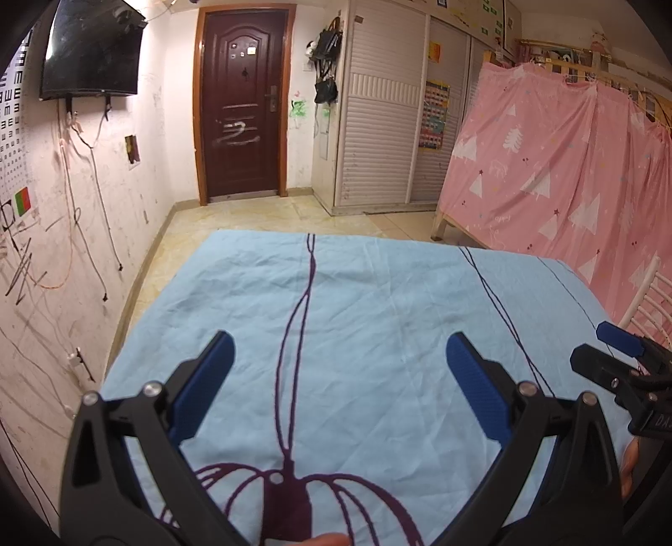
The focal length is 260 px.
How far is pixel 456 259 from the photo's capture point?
31.1cm

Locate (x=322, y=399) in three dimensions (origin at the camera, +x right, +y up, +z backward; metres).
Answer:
(-0.011, -0.086, -0.150)

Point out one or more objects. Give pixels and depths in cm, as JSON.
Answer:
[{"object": "light blue cloth", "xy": [378, 294], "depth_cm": 24.5}]

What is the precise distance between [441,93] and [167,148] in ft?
8.57

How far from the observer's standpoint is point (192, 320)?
190mm

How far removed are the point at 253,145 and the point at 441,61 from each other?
6.513 feet

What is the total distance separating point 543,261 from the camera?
0.34 metres

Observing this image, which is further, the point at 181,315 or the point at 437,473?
the point at 181,315

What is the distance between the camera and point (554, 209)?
1057mm

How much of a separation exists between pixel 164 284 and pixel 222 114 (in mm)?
1636

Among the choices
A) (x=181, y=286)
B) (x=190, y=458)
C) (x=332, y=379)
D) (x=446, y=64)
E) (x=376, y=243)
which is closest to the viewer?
(x=190, y=458)

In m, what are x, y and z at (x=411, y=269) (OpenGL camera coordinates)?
(0.080, -0.005, -0.283)

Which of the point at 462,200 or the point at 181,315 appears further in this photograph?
the point at 462,200

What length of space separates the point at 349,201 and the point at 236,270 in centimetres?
206.3

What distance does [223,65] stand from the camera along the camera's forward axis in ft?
5.40

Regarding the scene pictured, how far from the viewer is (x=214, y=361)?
0.09 m

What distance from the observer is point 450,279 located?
0.28 meters

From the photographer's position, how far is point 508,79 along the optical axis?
111.5cm
